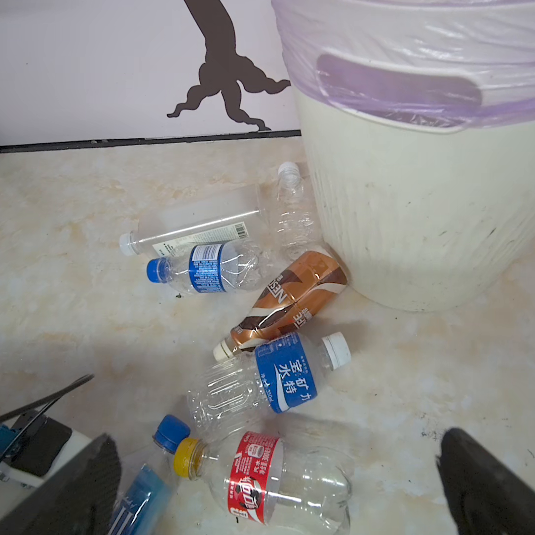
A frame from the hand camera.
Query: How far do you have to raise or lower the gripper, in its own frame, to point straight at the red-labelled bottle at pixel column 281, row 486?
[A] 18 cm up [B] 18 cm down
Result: B
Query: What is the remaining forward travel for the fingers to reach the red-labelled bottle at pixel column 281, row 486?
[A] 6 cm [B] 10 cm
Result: B
